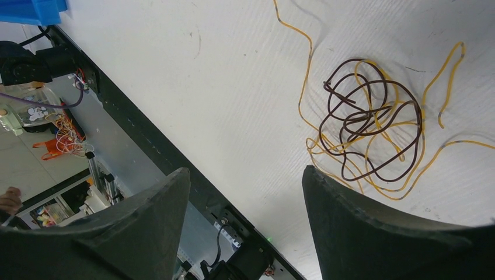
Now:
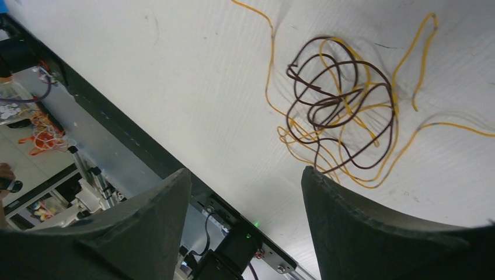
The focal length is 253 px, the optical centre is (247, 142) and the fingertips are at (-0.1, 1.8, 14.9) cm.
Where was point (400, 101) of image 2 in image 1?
[426, 120]
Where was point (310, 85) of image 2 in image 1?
[346, 99]
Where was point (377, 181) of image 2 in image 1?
[400, 195]
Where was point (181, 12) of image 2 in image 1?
[226, 31]
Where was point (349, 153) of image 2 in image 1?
[374, 167]
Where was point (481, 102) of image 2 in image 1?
out of view
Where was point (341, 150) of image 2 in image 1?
[366, 163]
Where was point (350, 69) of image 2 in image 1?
[380, 89]
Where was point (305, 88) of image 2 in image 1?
[338, 102]
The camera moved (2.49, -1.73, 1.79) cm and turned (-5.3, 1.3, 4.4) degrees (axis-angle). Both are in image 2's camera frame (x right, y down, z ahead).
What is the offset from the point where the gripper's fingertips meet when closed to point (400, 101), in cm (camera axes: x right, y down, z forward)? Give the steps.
Match in image 1: (426, 120)
Lens distortion: small
With the camera's turn undone = (426, 120) rotated by (5.3, -1.3, -4.4) degrees = (417, 83)
Parallax in y = 83 - 101 = -18 px
Pixels from centre = 83 - 142 = -59 px
Depth = (focal length * move down - pixels from centre * move ahead) / parallax = (253 * (-1.73) - (-59) * 1.79) / (-18) = (-437.69 - (-105.61)) / (-18) = -332.08 / (-18) = 18.4 cm
Right of the camera = (x - centre x) * depth / focal length = (400 - 247) * 18.4 / 253 = 11.1 cm
Down from the camera = (y - centre y) * depth / focal length = (101 - 142) * 18.4 / 253 = -3.0 cm
Offset = (right, down, depth) - fingertips = (11.1, -3.0, 18.4) - (-0.1, 1.8, 14.9) = (11.2, -4.8, 3.5) cm
Would the fingertips close on that exact spot? no
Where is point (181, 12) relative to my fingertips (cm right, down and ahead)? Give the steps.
Match in image 1: (226, 31)
Lens distortion: small
With the camera's turn undone = (226, 31) rotated by (5.3, -1.3, -4.4) degrees = (209, 4)
Parallax in x = 209 - 181 = 28 px
Pixels from centre = 209 - 247 = -38 px
Depth = (focal length * move right - pixels from centre * move ahead) / parallax = (253 * 2.49 - (-38) * 1.79) / 28 = (629.97 - (-68.02)) / 28 = 697.99 / 28 = 24.9 cm
Right of the camera = (x - centre x) * depth / focal length = (181 - 247) * 24.9 / 253 = -6.5 cm
Down from the camera = (y - centre y) * depth / focal length = (12 - 142) * 24.9 / 253 = -12.8 cm
Offset = (right, down, depth) - fingertips = (-6.5, -12.8, 24.9) - (-0.1, 1.8, 14.9) = (-6.4, -14.6, 10.0) cm
Would the fingertips close on that exact spot? no
